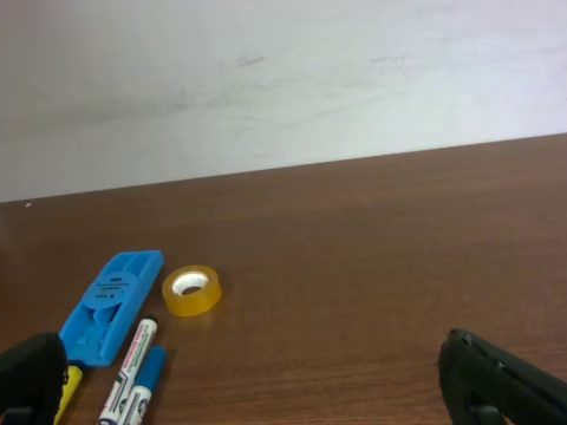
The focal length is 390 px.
> Is pixel (x=148, y=298) in front of pixel (x=139, y=234), as seen from the camera? Return a boolean.
true
> Is pixel (x=97, y=387) in front of pixel (x=277, y=46), as seen from the camera? Return a boolean.
true
> How far is pixel (x=116, y=209) from me, looking through this camera, in centimetres?
roughly 57.3 cm
> Give me the range from the camera to pixel (x=158, y=23). Measure in centimetres.
roughly 52.4 cm
